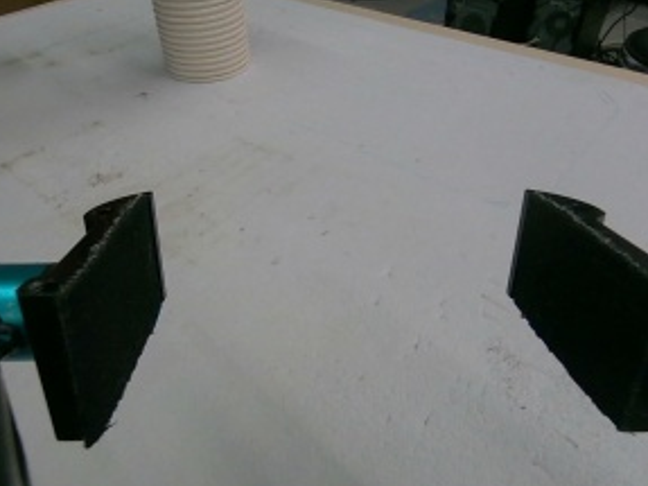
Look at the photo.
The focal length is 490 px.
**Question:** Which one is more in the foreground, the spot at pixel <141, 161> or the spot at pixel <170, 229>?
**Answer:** The spot at pixel <170, 229>

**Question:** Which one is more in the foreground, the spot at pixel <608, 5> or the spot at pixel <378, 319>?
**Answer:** The spot at pixel <378, 319>

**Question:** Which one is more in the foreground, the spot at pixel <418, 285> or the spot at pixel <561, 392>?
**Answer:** The spot at pixel <561, 392>

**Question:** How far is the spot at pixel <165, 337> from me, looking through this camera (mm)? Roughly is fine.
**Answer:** 209 millimeters

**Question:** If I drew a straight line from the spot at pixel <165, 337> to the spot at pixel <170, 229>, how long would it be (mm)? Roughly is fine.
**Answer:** 73 millimeters

